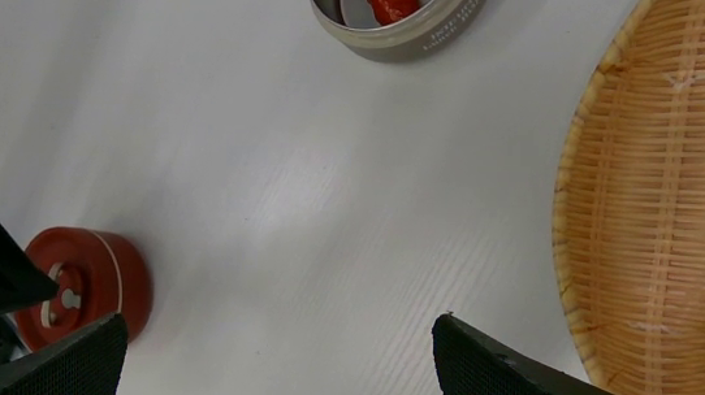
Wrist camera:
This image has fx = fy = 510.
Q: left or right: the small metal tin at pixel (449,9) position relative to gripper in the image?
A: Right.
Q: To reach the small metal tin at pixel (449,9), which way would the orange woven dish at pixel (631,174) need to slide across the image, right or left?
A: Left.
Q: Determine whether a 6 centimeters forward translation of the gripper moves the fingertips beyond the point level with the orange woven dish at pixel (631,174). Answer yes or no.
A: No.
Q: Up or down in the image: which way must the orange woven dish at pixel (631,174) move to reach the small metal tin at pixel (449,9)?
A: Up.
